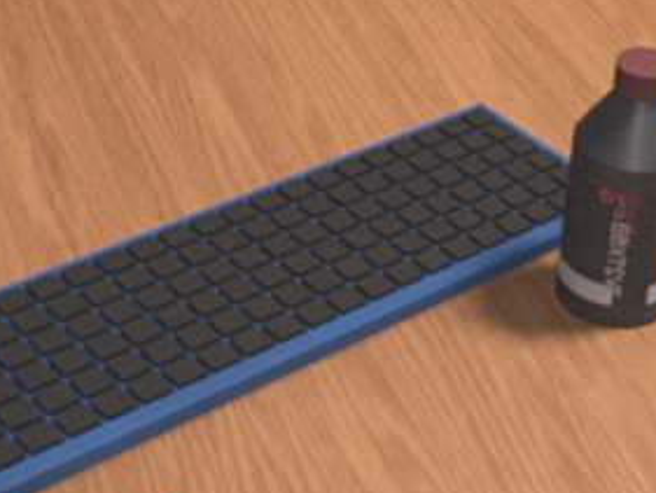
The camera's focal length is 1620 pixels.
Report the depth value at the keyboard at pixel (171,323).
I'd estimate 31.6 inches.
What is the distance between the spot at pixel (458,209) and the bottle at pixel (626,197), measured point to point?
Somewhere around 5.2 inches.
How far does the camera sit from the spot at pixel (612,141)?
It's about 30.5 inches away.
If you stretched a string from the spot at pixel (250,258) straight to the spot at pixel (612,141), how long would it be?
Estimated: 7.8 inches.
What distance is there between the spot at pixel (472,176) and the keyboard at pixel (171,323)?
About 8.2 inches apart.
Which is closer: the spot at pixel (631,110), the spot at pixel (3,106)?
The spot at pixel (631,110), I think.
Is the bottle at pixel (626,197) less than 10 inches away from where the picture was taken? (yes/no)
no
